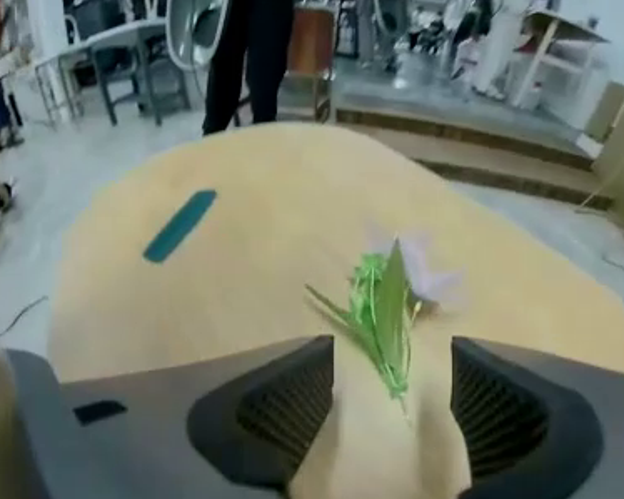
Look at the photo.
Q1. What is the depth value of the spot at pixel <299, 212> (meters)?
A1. 0.283 meters from the camera.

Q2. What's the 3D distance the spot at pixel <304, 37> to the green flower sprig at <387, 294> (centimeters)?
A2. They're about 144.1 centimeters apart.

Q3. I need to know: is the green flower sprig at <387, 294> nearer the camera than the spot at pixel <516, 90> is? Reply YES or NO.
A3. YES

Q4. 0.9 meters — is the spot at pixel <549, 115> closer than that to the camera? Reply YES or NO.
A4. NO

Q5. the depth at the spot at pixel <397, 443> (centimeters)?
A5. It's about 13.1 centimeters away.

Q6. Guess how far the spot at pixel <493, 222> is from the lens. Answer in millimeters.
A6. Maybe 247 millimeters.

